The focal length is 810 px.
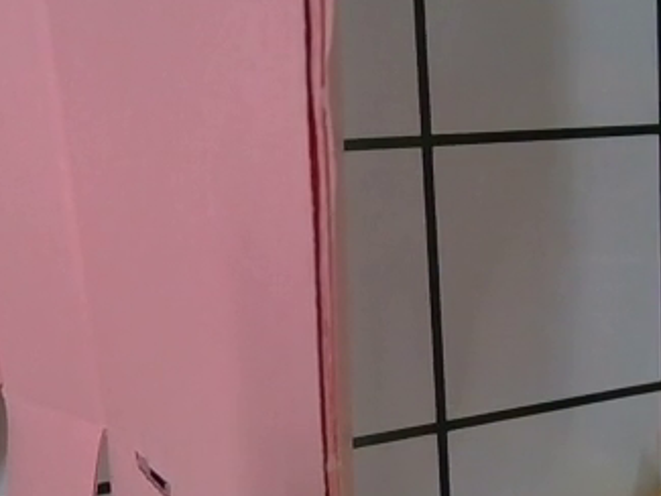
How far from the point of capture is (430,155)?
0.275m

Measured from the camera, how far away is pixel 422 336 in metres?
0.278

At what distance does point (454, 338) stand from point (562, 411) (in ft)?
0.182

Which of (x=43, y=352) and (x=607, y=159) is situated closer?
(x=43, y=352)

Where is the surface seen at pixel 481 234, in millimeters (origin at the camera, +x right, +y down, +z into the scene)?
(53, -4, 283)

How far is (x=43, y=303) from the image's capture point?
0.192 meters

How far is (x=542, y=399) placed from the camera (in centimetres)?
29.6

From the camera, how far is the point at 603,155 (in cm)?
29.9

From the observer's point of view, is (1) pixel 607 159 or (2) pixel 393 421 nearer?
(2) pixel 393 421

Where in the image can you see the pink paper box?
(82,114)

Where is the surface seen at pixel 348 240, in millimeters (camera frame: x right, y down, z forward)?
(6, -2, 267)

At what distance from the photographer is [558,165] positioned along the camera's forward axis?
293 millimetres

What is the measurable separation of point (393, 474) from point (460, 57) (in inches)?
5.71

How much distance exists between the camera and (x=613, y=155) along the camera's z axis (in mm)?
301

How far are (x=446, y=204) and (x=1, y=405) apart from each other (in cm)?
15.6

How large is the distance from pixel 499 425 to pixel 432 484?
0.108ft

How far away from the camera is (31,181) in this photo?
0.617ft
